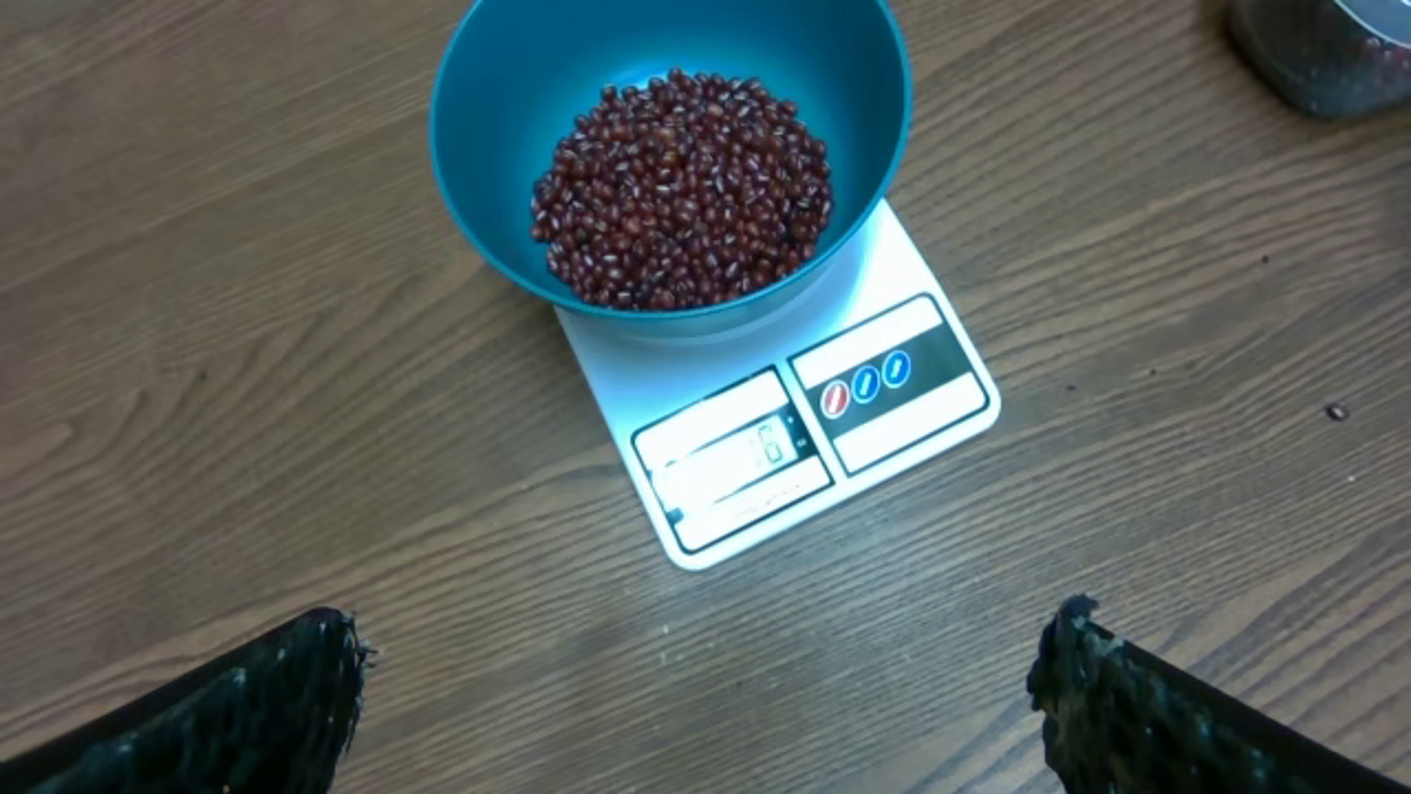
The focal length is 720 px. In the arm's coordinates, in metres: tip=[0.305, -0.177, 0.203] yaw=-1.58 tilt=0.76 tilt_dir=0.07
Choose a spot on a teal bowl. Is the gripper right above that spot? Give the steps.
Teal bowl: pixel (488, 133)
Spot straight below the gripper: (741, 635)
Gap right in the picture: about -0.094 m
Gap up in the picture: about 0.184 m
Picture right, in the arm's axes = (cos(yaw), sin(yaw)) = (cos(-1.58), sin(-1.58)) = (-0.009, -1.000)
Picture up, in the arm's axes = (-sin(yaw), cos(yaw)) = (1.000, -0.009)
Move = gap right * picture right + gap up * picture up = -0.094 * (-0.009, -1.000) + 0.184 * (1.000, -0.009) = (0.185, 0.092) m
Goal = tip + move = (0.305, -0.177) + (0.185, 0.092) = (0.490, -0.085) m
Length of the move = sqrt(0.185^2 + 0.092^2) = 0.207 m
Lined up (within 0.02 m)? 0.207 >= 0.02, so no
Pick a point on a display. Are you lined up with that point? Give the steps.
Display: pixel (739, 448)
Spot straight below the gripper: (741, 635)
Gap right in the picture: about 0.000 m
Gap up in the picture: about 0.073 m
Picture right, in the arm's axes = (cos(yaw), sin(yaw)) = (cos(-1.58), sin(-1.58)) = (-0.009, -1.000)
Picture up, in the arm's axes = (-sin(yaw), cos(yaw)) = (1.000, -0.009)
Move = gap right * picture right + gap up * picture up = 0.000 * (-0.009, -1.000) + 0.073 * (1.000, -0.009) = (0.073, -0.001) m
Goal = tip + move = (0.305, -0.177) + (0.073, -0.001) = (0.378, -0.178) m
Length of the move = sqrt(0.073^2 + (-0.001)^2) = 0.073 m
Lined up (within 0.02 m)? 0.073 >= 0.02, so no
